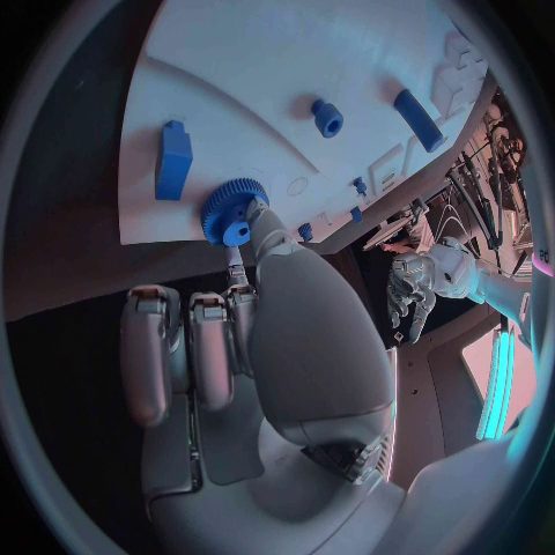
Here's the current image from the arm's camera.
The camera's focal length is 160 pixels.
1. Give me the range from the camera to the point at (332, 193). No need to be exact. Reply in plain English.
Close to 19 cm.
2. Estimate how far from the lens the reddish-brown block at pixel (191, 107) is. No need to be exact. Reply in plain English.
There isn't a reddish-brown block in this view.
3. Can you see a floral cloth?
No
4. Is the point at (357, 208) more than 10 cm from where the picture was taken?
Yes
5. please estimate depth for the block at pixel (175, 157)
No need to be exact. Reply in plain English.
Estimated at 5 cm.
